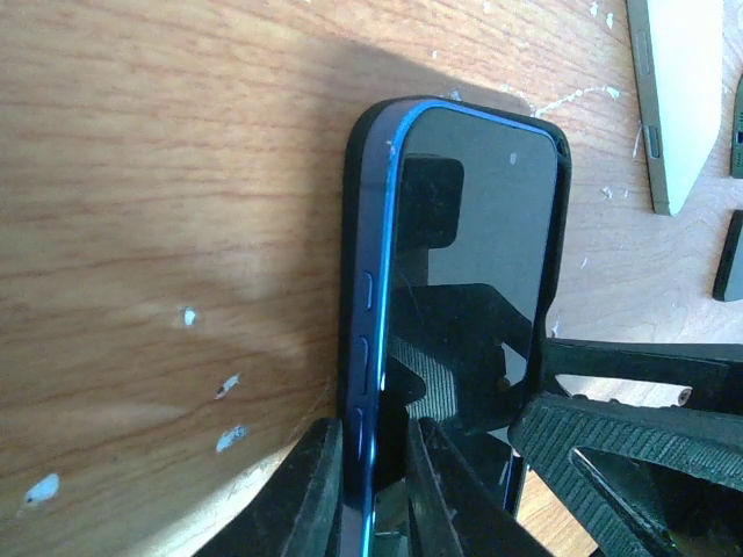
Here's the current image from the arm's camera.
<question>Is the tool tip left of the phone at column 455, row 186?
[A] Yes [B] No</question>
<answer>[A] Yes</answer>
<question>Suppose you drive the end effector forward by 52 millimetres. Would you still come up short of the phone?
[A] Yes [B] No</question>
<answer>[B] No</answer>
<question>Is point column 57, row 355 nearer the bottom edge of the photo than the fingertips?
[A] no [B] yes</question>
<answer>[A] no</answer>
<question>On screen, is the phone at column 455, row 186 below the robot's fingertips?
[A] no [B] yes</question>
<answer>[A] no</answer>
